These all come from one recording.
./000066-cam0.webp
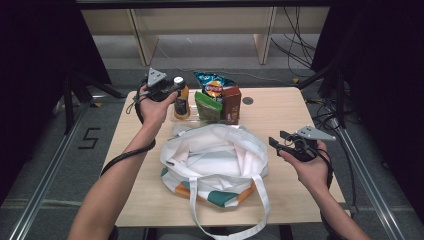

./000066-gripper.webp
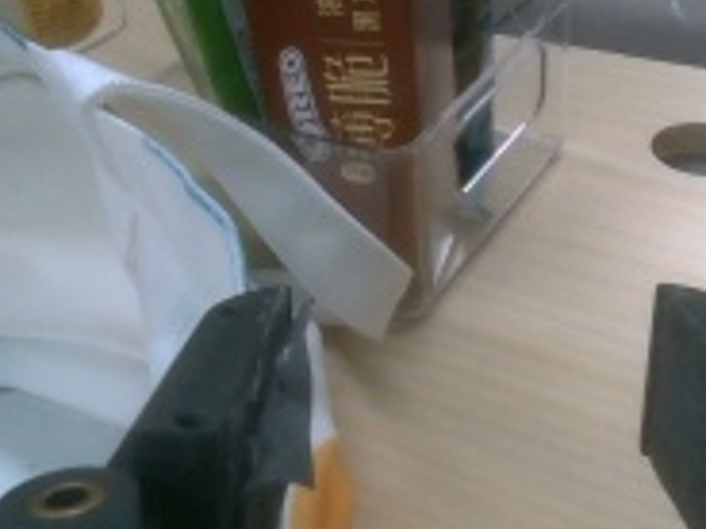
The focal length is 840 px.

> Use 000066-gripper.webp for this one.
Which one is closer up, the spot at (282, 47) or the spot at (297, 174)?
The spot at (297, 174) is nearer.
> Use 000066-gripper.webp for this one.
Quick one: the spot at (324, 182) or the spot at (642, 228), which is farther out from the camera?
Farther: the spot at (642, 228)
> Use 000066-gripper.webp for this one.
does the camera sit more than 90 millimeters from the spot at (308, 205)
yes
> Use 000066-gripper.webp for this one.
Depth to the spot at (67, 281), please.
Roughly 333 millimeters.
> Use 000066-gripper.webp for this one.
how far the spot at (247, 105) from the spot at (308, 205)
Around 98 millimeters.
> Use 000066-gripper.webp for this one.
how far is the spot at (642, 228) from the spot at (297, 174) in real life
Close to 198 millimeters.
